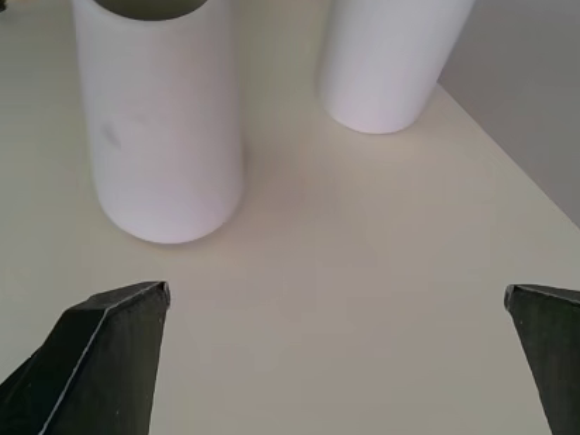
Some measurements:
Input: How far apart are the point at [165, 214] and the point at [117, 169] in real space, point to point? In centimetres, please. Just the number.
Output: 4.0
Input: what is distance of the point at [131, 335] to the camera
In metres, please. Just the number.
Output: 0.084
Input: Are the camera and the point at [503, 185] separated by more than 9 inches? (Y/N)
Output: Y
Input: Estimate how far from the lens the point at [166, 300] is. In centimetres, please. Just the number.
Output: 11.0
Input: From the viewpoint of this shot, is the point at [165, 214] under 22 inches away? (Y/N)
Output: Y
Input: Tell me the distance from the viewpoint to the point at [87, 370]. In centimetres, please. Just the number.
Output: 6.7
